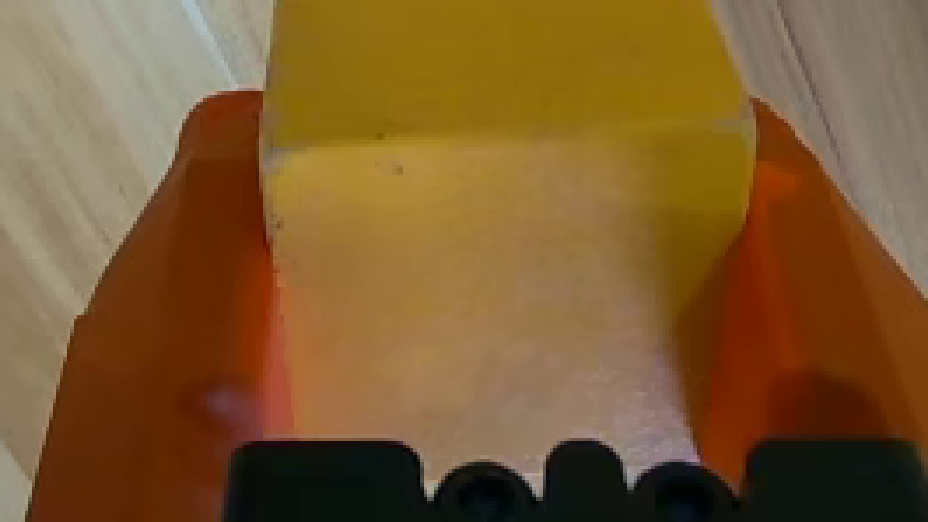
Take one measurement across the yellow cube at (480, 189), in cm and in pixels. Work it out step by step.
True size ≈ 4.2 cm
Edges: (263, 201), (752, 175)
Apparent size = √((752 - 263)² + (201 - 175)²) = 490 px
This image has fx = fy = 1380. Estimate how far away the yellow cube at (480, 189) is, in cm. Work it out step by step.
Depth = focal length · true size / apparent size = 1380 · 4.2 / 490 = 11.8 cm
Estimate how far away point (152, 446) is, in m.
0.097
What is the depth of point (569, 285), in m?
0.123
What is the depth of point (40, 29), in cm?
25.0
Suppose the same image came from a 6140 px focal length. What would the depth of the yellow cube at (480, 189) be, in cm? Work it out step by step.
Depth = focal length · true size / apparent size = 6140 · 4.2 / 490 = 52.6 cm
